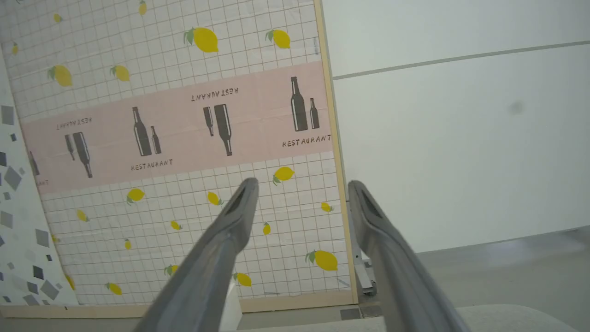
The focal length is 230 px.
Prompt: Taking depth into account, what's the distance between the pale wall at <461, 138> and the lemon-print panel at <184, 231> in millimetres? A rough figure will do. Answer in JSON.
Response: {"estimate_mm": 1192}

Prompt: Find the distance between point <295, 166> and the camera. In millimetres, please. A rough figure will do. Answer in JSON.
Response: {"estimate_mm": 820}

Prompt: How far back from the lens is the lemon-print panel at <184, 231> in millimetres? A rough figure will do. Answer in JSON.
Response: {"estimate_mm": 890}

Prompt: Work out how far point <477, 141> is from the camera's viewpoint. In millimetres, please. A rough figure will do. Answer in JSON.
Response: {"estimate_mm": 941}

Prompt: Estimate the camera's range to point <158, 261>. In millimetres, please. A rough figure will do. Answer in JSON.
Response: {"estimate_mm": 920}

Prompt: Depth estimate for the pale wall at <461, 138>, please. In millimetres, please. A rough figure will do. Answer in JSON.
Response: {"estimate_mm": 943}

